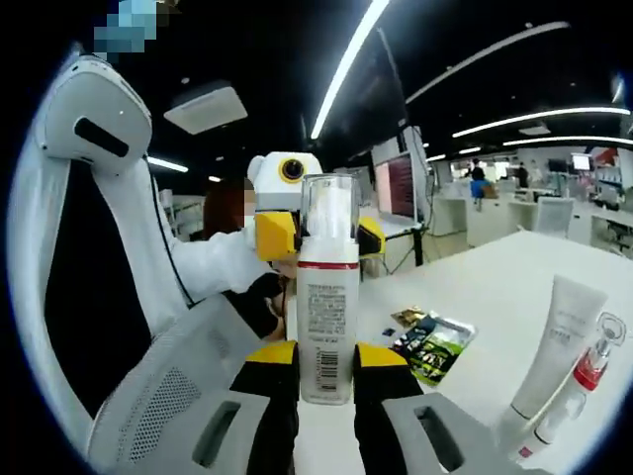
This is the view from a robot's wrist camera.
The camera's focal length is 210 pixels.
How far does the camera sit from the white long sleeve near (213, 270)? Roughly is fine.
From the lens, the white long sleeve near (213, 270) is about 0.26 m away.
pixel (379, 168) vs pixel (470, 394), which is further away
Between pixel (470, 394) and pixel (379, 168), the one that lies farther from the camera is pixel (379, 168).
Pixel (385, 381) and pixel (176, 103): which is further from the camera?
Ranking pixel (385, 381) and pixel (176, 103) by depth, the farther comes out as pixel (176, 103).
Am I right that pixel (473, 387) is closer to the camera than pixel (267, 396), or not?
no
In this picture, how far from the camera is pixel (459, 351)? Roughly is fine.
The picture puts pixel (459, 351) at a depth of 0.26 m.
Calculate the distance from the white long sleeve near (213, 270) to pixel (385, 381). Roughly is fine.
The distance from the white long sleeve near (213, 270) to pixel (385, 381) is 0.27 m.
